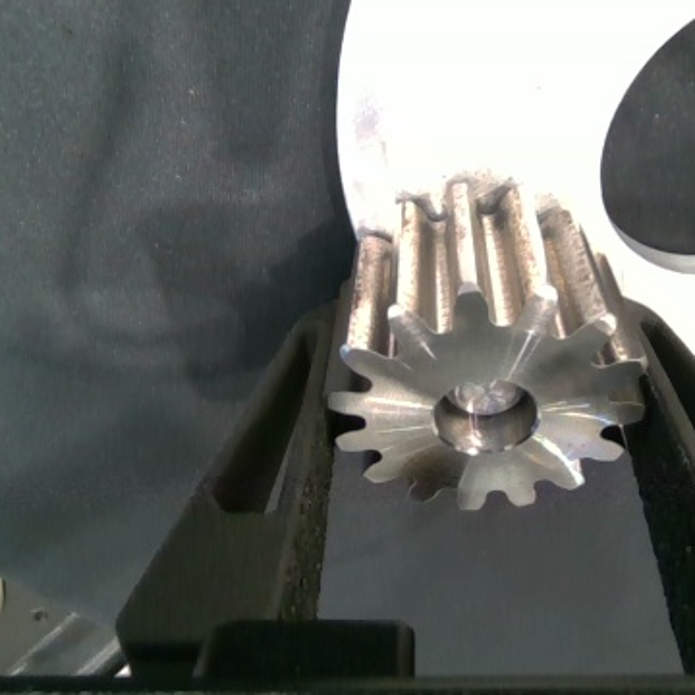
### What would you say the width of the gear at (493, 356) is? Answer in mm.
~44 millimeters.

### What's the camera's distance to the gear at (493, 356)? Answer in mm.
~91 millimeters.

